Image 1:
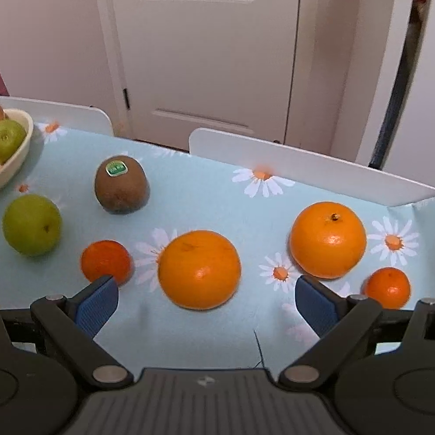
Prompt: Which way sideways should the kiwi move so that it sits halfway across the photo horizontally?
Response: right

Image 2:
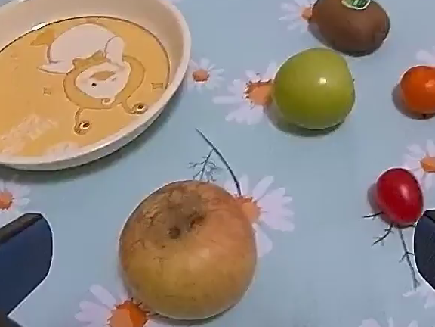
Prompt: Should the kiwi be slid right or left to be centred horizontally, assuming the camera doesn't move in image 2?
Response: left

